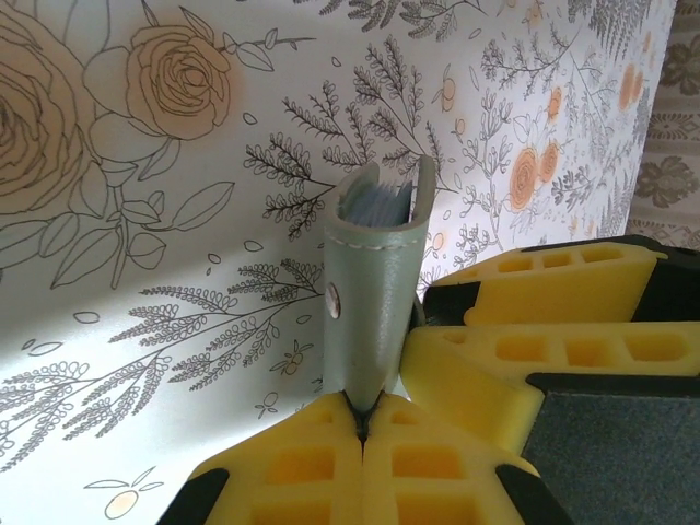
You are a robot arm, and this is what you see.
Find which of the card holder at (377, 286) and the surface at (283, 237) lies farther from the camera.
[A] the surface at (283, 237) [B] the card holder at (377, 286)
A
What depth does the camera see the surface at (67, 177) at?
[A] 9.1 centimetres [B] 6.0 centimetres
A
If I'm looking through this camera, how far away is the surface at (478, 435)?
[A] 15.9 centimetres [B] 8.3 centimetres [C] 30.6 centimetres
B
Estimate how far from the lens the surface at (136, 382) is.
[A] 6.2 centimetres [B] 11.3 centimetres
B
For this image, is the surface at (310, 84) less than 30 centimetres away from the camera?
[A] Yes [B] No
A
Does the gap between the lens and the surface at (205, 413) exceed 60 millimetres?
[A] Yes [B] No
A
